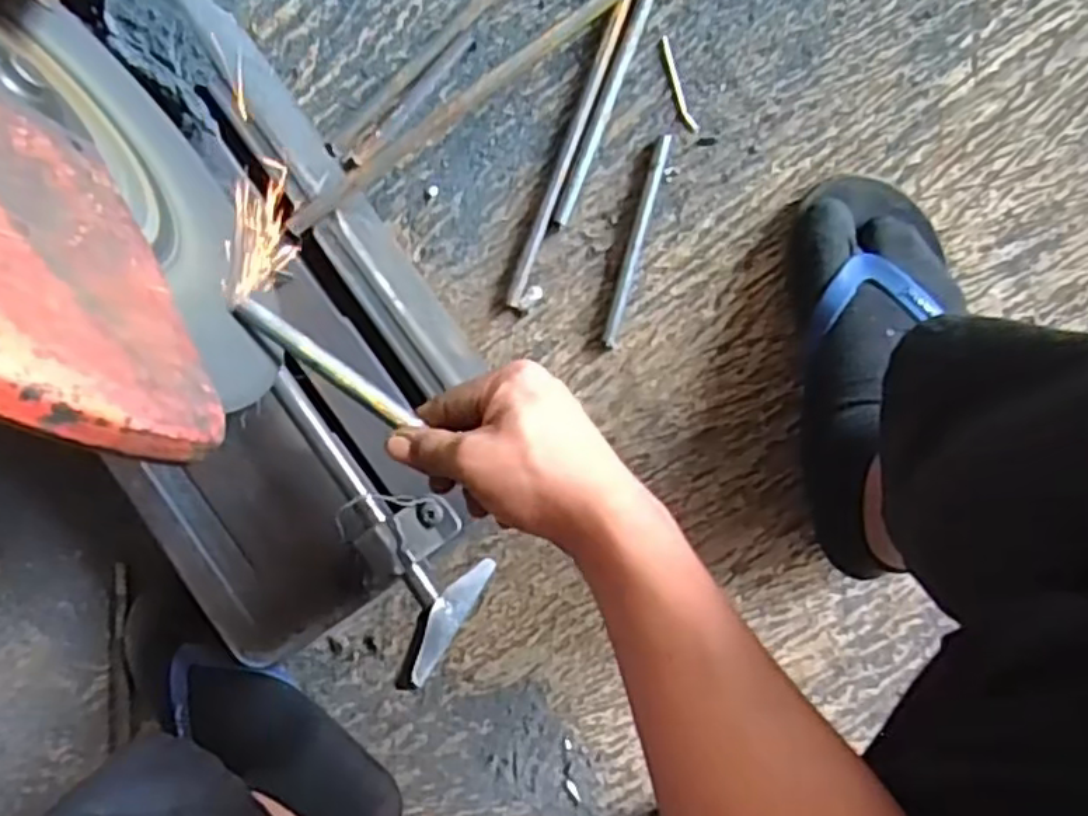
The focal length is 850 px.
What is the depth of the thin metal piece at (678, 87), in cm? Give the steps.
Edge pixels: (660, 37), (694, 135)
Actual size ≈ 7.3 cm
Apparent size = sqrt((694 - 660)^2 + (135 - 37)^2) = 104 px
Distance from the camera = focal length * actual size / apparent size = 850 * 7.3 / 104 = 59.7 cm
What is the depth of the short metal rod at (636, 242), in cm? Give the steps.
Edge pixels: (667, 134), (607, 348)
Actual size ≈ 15.9 cm
Apparent size = sqrt((667 - 607)^2 + (348 - 134)^2) = 222 px
Distance from the camera = focal length * actual size / apparent size = 850 * 15.9 / 222 = 60.9 cm
